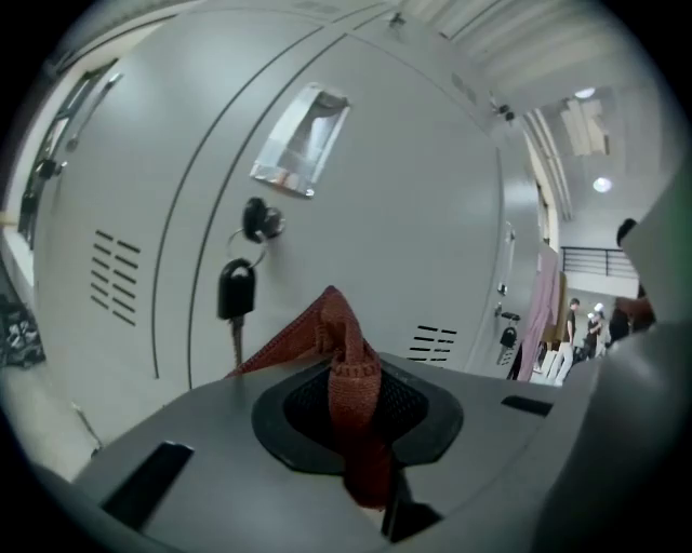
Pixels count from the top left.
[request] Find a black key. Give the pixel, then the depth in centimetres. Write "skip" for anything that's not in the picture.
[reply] (x=236, y=292), 6.2cm
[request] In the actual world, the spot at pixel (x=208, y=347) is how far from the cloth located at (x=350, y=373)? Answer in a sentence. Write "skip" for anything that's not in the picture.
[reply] I get 9.6cm.
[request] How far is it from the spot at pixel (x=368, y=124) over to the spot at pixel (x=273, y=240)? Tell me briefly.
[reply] Best guess: 12.0cm.
